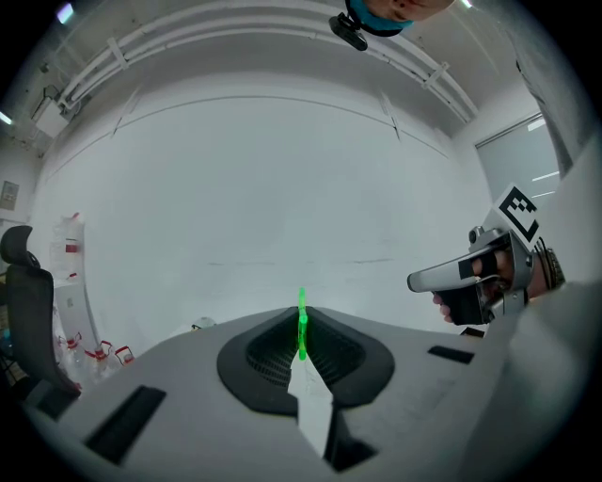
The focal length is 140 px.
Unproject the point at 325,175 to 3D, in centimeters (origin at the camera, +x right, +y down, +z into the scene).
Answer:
(13.3, -33.0, 69.7)

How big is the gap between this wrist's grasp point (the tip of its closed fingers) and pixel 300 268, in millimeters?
548

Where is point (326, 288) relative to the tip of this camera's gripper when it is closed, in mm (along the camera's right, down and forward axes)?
(121, 190, 555)

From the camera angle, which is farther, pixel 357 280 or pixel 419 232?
pixel 419 232

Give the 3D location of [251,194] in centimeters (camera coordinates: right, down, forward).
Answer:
(-23.0, -21.0, 63.5)

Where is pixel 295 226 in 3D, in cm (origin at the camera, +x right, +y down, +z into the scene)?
(-2.1, -5.8, 66.0)

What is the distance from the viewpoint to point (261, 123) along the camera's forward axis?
2.165 feet

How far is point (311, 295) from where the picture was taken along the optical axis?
651mm

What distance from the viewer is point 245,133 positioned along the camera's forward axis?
0.644 m

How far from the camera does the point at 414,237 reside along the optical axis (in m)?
0.760

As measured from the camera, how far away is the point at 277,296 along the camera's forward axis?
626 mm

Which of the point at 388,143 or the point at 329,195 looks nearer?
the point at 329,195

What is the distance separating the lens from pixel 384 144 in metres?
0.773

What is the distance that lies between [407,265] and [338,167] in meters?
0.714

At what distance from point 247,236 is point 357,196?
0.599 metres

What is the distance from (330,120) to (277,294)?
104.8 centimetres

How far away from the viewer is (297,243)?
2.154 feet

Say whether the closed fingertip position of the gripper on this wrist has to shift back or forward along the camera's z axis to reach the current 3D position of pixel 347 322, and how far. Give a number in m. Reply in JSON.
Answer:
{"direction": "back", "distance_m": 0.032}

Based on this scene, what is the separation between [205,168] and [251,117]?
409 millimetres

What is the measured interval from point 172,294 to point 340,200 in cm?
97.8

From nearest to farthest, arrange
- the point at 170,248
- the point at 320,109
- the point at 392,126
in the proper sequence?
the point at 170,248 < the point at 320,109 < the point at 392,126

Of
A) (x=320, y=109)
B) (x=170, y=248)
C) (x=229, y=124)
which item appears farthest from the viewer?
(x=320, y=109)

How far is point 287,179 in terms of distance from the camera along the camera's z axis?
66.6 centimetres

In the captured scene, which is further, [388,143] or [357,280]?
[388,143]

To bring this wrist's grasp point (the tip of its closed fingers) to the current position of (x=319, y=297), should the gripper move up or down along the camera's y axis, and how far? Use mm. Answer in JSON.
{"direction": "down", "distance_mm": 229}

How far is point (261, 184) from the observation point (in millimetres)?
645

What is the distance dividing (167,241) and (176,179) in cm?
32.6
